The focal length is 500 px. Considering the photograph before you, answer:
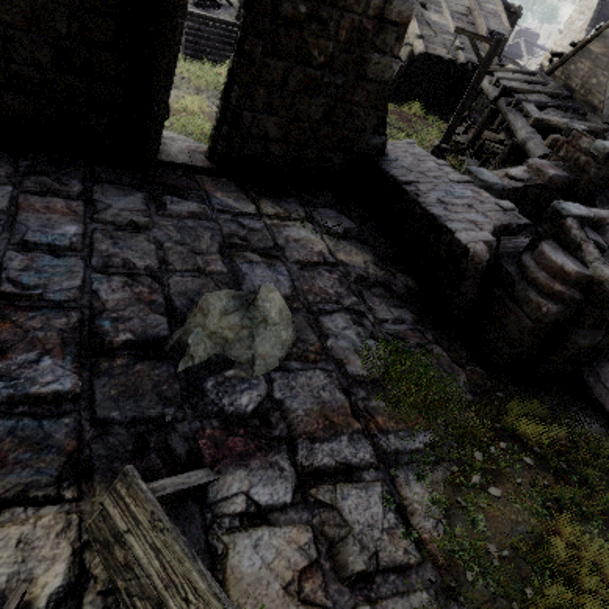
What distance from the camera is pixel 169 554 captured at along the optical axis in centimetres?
347

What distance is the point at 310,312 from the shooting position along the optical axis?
6773mm

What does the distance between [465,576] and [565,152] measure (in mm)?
10840

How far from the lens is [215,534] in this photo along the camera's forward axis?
415cm

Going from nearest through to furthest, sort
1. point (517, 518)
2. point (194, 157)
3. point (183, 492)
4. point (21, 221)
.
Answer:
point (183, 492)
point (517, 518)
point (21, 221)
point (194, 157)

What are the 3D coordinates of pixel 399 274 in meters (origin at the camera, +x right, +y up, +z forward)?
(1.51, 0.52, 8.40)

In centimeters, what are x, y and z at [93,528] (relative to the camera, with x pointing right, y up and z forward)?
(-160, -166, 376)

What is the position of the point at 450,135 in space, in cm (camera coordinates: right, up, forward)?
(490, 586, 1733)

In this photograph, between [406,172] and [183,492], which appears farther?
[406,172]

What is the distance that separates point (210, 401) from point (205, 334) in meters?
0.83

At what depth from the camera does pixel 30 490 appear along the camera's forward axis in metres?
3.82

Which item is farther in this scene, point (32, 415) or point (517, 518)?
point (517, 518)

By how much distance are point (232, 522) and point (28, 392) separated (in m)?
2.13

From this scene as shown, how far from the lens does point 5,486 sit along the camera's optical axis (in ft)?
12.4

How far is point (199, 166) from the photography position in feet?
28.7

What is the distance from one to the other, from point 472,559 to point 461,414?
1.86m

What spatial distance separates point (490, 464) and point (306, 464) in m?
2.15

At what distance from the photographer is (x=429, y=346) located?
7135mm

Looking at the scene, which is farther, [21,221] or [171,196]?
[171,196]

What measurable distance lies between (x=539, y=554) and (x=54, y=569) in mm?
4049

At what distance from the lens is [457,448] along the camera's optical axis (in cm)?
590

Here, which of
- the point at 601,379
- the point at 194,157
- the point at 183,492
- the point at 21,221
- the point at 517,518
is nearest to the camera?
the point at 183,492

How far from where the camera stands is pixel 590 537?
5.47 m
